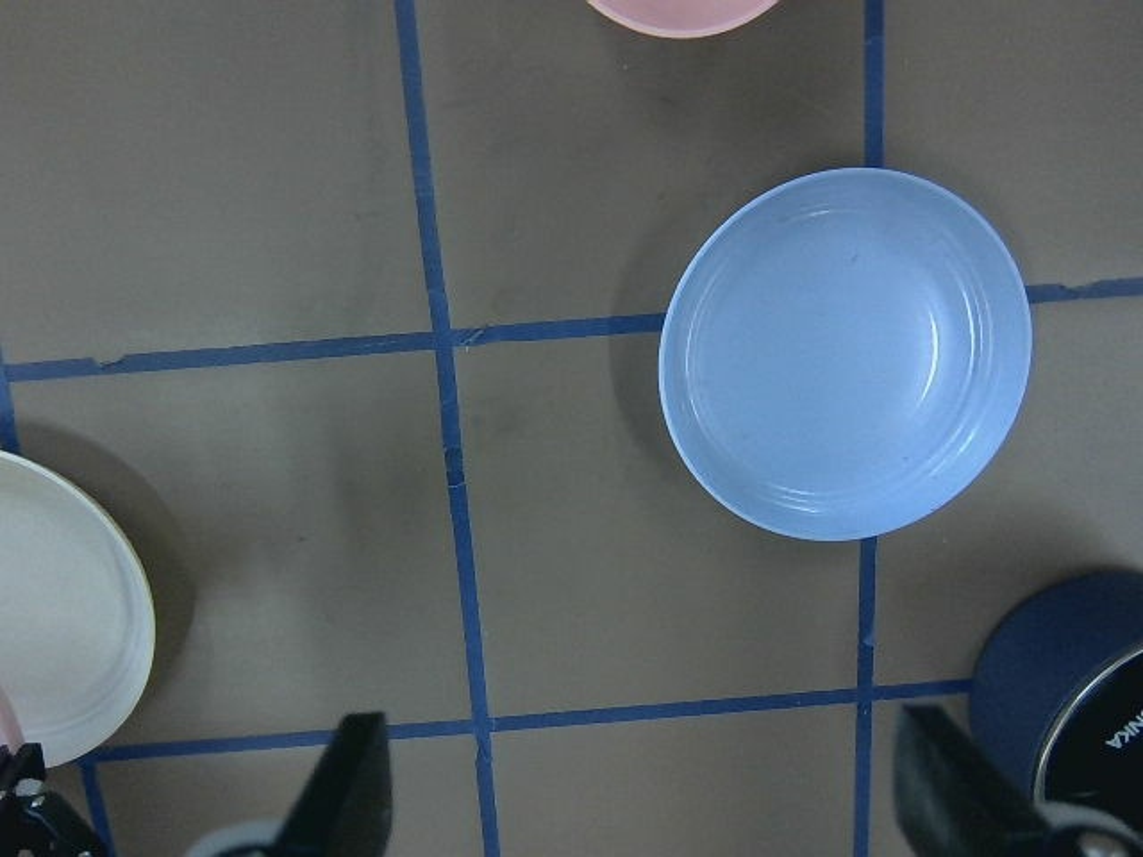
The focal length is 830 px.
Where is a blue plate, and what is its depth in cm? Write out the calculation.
Position in the image: (847, 347)
Edges: (709, 490), (981, 218)
Size in the image = sqrt((981 - 709)^2 + (490 - 218)^2) = 385 px
Actual size ≈ 20.0 cm
Depth = focal length * actual size / size in the image = 830 * 20.0 / 385 = 43.1 cm
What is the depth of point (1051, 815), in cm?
44.1
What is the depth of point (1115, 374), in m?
0.47
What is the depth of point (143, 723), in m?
0.51
